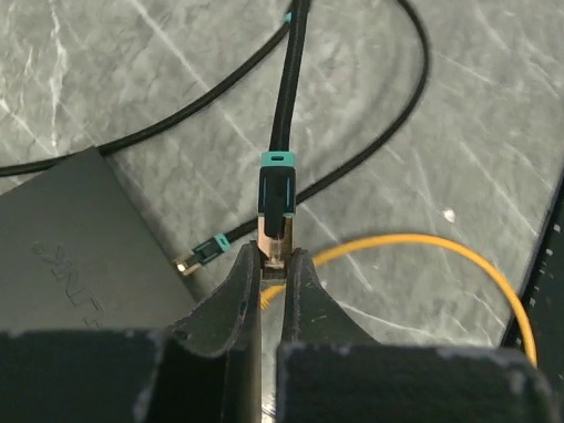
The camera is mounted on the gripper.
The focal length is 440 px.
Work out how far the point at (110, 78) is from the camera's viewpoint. 28.5 centimetres
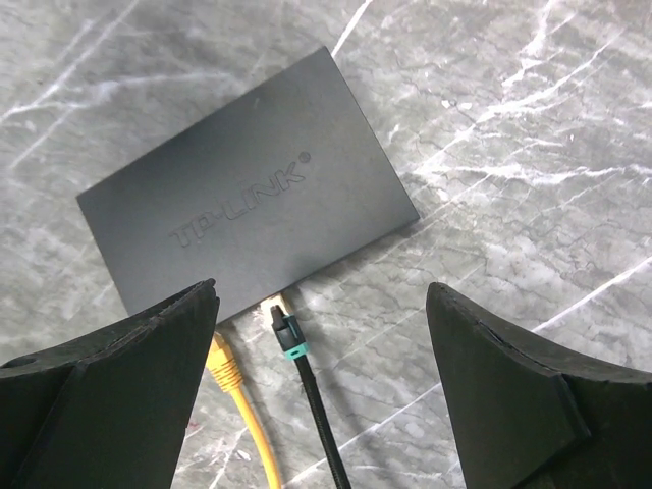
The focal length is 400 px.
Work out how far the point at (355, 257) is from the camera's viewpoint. 22.1 centimetres
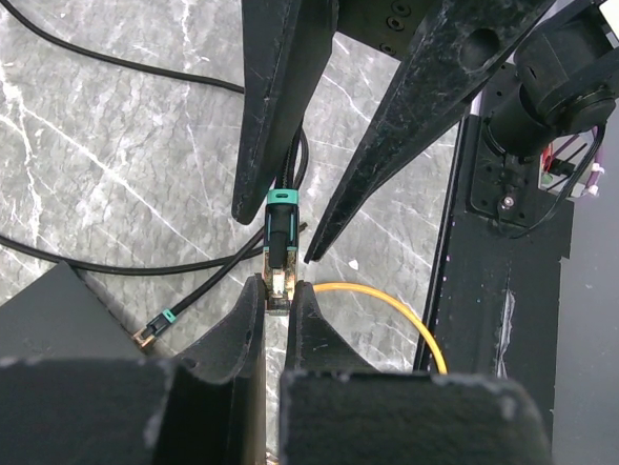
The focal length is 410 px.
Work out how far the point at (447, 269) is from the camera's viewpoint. 38.6 centimetres
